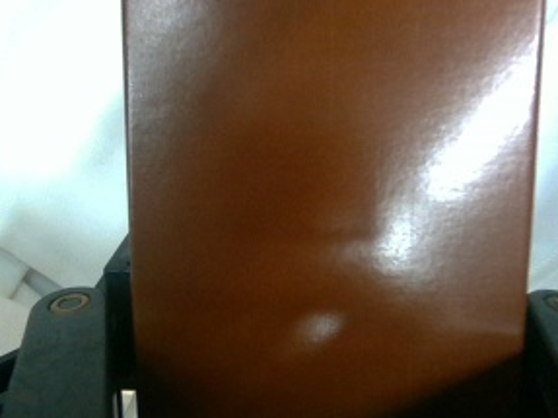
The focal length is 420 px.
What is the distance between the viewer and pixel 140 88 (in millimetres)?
66

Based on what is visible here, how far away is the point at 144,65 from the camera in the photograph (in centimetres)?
6.5

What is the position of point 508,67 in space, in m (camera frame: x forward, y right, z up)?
(0.066, 0.035, 0.022)

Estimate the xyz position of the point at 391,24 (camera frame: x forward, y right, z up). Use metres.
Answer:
(0.066, 0.017, 0.028)

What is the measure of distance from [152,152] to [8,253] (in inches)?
6.88

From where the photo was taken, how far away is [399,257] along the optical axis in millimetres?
68

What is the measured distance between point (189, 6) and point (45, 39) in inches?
5.77

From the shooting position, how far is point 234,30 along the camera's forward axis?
0.065 meters

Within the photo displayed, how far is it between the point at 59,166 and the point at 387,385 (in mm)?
180

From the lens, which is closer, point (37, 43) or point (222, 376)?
point (222, 376)

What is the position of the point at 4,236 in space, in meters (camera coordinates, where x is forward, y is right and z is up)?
(0.195, -0.132, -0.013)

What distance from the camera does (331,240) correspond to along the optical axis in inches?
2.67

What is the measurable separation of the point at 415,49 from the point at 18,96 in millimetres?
177

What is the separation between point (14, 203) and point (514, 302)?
20.4 centimetres

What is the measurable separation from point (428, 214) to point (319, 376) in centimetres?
3.1

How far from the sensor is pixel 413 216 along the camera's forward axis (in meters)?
0.068

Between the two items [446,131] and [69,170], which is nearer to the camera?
[446,131]

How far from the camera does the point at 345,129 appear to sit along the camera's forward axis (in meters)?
0.067

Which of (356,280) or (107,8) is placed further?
(107,8)

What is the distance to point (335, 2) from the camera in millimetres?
65

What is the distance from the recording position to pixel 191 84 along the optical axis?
0.066 m
